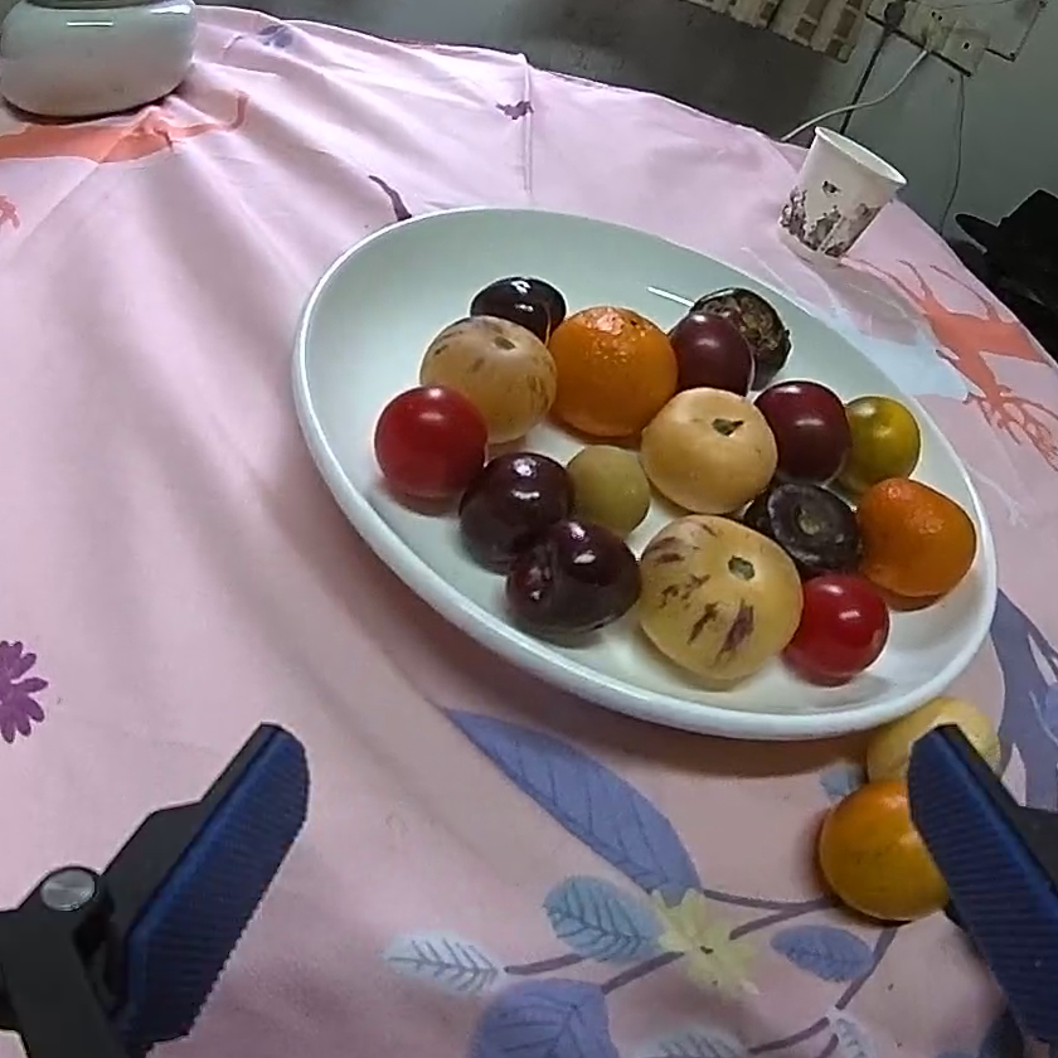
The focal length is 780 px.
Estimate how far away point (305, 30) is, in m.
0.53
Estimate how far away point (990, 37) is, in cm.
106.8
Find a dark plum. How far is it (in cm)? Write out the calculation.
Location: (573, 580)
Endpoints: (544, 534), (598, 628)
Size in pixels = √((598 - 544)² + (628 - 534)²) = 108 px
Actual size ≈ 2.7 cm
Distance = focal length · actual size / size in pixels = 780 · 2.7 / 108 = 19.5 cm
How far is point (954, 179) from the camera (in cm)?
125.4
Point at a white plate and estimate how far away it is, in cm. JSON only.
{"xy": [412, 278], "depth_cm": 27.4}
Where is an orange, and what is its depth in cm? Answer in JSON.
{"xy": [916, 534], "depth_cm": 24.0}
